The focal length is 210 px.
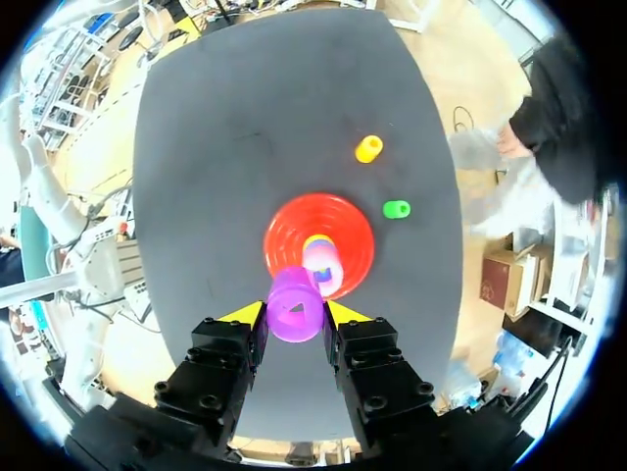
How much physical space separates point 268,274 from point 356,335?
0.275 m

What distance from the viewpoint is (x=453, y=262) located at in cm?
31.0

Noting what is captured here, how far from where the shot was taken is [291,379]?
352 mm

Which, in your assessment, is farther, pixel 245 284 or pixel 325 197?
pixel 245 284

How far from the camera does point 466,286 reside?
101.7 centimetres

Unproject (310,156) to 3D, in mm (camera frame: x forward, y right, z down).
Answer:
(324, 13, -119)

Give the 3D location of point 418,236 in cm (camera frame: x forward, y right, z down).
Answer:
(31.6, 20.0, 1.3)

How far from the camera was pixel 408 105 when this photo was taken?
0.298 meters

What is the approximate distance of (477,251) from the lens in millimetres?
985

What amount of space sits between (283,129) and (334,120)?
0.088 metres

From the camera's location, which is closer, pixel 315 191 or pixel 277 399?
pixel 315 191

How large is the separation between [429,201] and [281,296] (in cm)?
31.8

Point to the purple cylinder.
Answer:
(295, 305)

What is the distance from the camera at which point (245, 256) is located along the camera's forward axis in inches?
13.51

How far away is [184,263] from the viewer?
14.01 inches

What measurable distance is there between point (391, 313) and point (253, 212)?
301 millimetres

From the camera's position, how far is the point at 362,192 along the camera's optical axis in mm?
321
